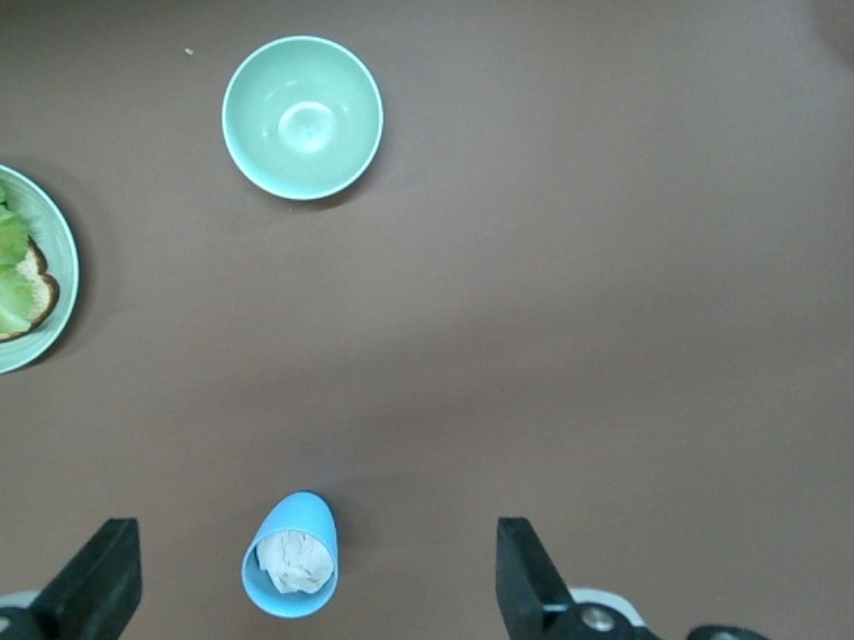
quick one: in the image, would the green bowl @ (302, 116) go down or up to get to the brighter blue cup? down
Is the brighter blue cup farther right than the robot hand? no
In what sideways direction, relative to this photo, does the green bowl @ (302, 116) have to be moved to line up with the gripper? right
